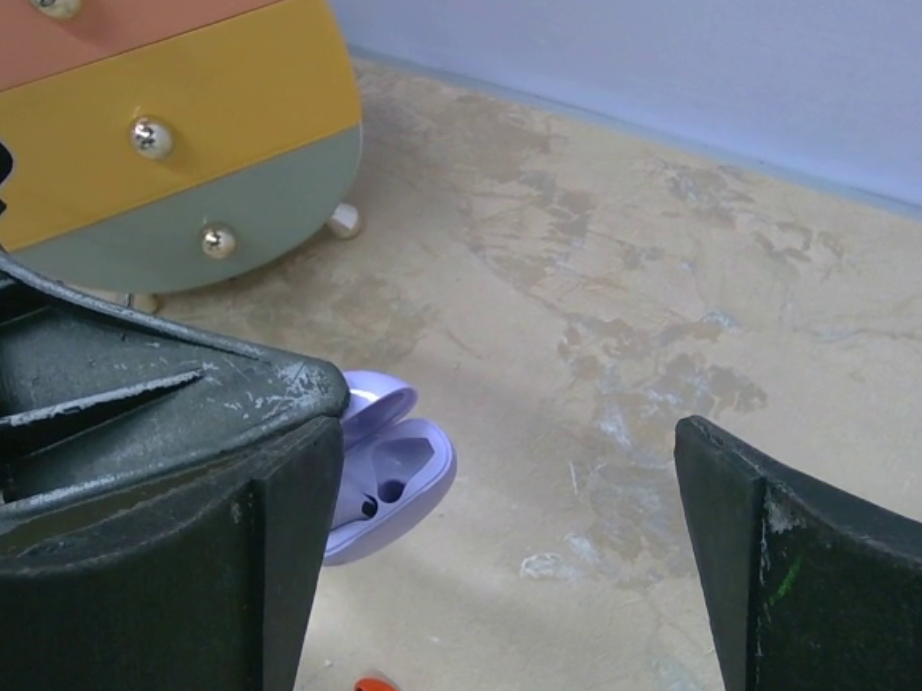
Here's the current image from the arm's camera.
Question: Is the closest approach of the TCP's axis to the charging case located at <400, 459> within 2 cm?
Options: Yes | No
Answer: No

